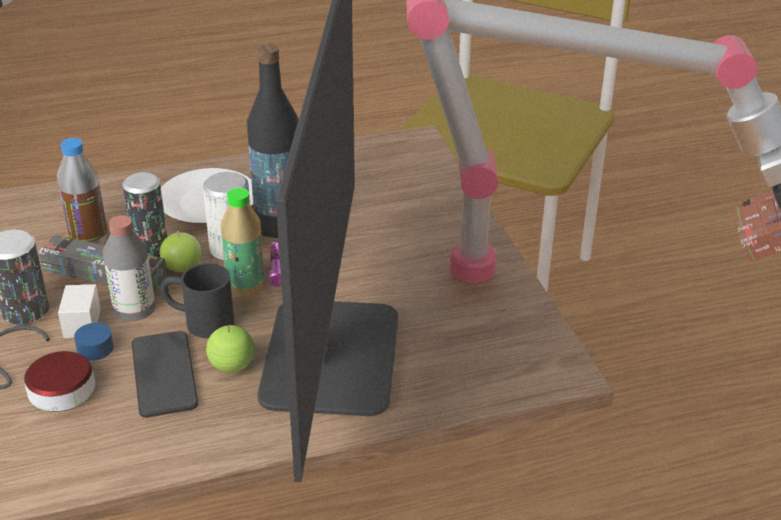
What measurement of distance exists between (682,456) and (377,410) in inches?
49.91

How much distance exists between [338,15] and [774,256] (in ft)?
6.77

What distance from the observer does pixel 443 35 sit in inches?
56.72

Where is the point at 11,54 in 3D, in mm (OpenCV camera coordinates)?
(-1345, -730, 4036)

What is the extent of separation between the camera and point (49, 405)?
4.685ft

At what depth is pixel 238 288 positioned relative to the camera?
5.321 ft

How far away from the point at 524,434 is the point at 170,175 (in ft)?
3.52

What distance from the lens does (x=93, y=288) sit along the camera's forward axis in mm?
1571

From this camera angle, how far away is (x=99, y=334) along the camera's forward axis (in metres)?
1.52

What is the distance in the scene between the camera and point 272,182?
66.46 inches

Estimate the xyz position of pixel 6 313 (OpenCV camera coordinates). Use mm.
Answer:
(-529, 73, 1563)

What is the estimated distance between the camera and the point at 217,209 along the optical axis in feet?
5.38

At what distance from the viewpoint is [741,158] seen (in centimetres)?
350.1

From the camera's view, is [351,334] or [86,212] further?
[86,212]

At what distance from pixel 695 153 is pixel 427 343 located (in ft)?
7.24

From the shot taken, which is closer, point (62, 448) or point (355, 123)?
point (62, 448)
